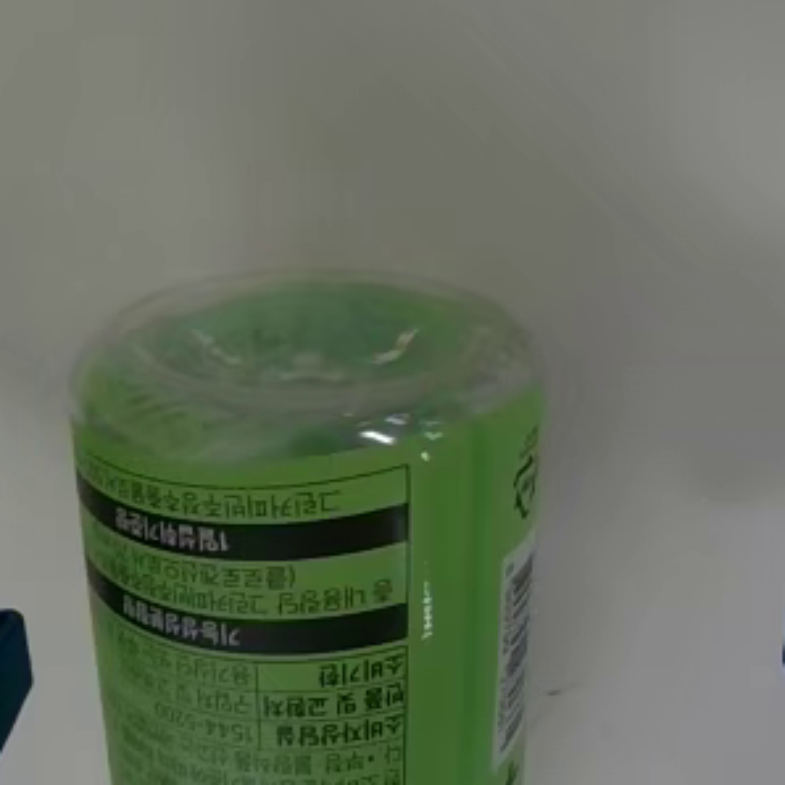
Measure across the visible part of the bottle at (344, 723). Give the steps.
True span ~ 5.7 cm
Opposite edges: (104, 723), (525, 723)
Span in the image = 525 - 104 = 421 px
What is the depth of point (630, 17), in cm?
14.8
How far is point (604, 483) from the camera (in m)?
0.172
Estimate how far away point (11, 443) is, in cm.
19.7
